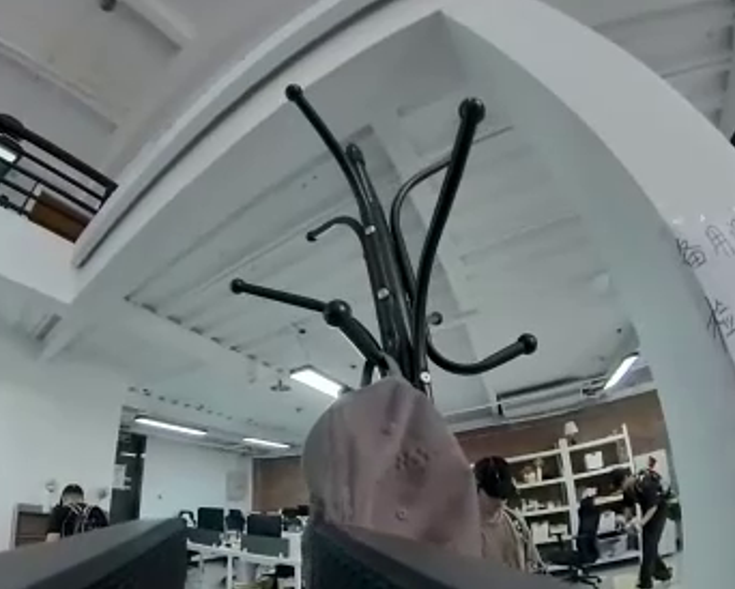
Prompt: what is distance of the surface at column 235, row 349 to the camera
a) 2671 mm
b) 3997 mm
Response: a

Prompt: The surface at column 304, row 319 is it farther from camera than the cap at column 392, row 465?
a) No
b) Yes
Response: b

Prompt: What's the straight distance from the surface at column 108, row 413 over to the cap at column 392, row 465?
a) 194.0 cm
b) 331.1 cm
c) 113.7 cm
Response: b

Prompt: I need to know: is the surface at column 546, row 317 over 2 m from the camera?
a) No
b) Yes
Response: b

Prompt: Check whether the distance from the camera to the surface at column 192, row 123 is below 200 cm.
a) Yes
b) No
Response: a

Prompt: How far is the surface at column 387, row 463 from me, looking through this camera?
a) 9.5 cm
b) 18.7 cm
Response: b

